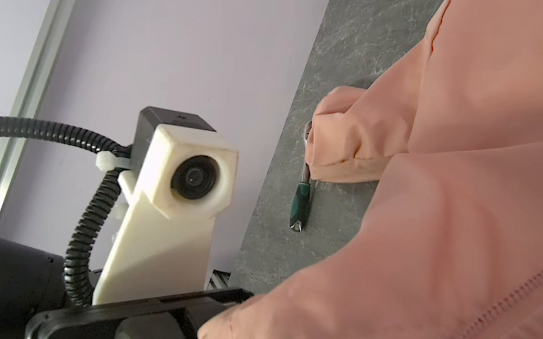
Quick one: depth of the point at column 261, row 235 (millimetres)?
Close to 632mm.
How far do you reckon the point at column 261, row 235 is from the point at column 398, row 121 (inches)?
~13.2in
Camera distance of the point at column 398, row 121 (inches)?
Approximately 14.3in.
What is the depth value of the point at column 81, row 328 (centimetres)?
Looks like 14.5cm.
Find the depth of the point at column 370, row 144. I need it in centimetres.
Around 38.0cm.
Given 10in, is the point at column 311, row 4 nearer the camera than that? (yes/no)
No
